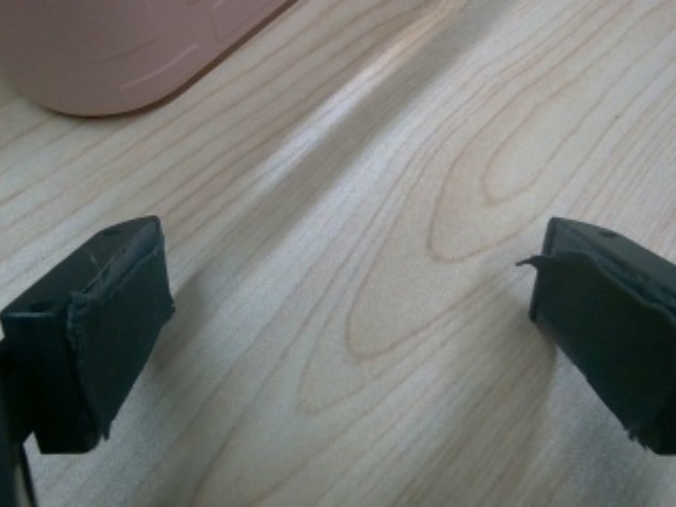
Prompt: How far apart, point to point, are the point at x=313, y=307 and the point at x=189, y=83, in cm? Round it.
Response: 7cm.

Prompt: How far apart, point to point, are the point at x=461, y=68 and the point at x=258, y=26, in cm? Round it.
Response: 6cm.

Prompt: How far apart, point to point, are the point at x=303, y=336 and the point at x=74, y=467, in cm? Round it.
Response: 5cm.

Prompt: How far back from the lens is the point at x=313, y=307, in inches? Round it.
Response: 4in.

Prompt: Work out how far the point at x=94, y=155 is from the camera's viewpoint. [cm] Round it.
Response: 11cm.

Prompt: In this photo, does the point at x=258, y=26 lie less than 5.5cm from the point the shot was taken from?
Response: No.

